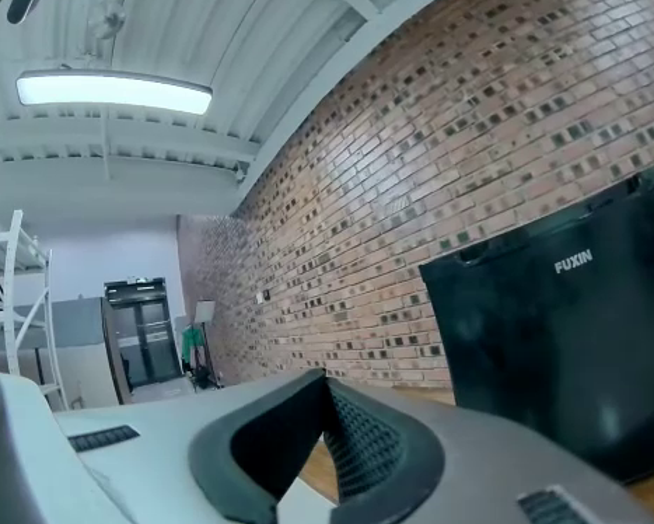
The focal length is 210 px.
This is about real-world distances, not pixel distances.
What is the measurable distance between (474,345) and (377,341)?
0.856 meters

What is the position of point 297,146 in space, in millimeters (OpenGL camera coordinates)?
(-215, 854, -1441)

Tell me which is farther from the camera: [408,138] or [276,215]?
[276,215]

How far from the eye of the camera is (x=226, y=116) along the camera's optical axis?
154.2 cm

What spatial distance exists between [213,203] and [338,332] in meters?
1.869

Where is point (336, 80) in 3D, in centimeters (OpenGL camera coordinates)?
(6.8, 118.1, -112.8)

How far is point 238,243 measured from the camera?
2.269 m

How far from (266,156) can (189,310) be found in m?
5.400

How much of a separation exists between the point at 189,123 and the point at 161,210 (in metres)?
0.944

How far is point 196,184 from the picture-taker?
6.276 ft

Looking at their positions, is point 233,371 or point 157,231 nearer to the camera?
point 233,371

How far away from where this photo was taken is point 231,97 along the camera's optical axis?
1356mm

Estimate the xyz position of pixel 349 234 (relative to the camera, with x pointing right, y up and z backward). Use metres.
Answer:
(0.124, 0.152, -1.161)

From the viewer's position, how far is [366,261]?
109.3cm

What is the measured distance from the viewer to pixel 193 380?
3.852 meters

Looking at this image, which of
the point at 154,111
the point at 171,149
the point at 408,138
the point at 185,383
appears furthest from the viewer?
the point at 185,383

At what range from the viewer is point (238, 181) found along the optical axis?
85.64 inches

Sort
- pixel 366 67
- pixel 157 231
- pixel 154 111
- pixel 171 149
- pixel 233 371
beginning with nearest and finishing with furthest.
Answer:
pixel 366 67, pixel 154 111, pixel 171 149, pixel 233 371, pixel 157 231

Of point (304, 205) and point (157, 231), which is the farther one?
point (157, 231)

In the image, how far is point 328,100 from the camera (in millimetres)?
1199

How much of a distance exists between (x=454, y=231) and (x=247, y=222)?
190.7 centimetres

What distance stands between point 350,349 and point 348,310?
24.2 centimetres

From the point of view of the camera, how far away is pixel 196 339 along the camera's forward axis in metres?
4.001
